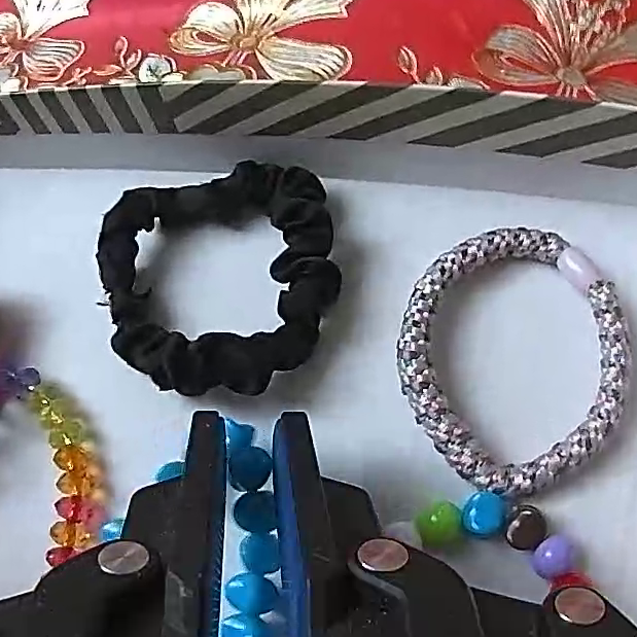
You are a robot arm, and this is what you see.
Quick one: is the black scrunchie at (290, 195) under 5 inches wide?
Yep
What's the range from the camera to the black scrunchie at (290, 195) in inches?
6.2
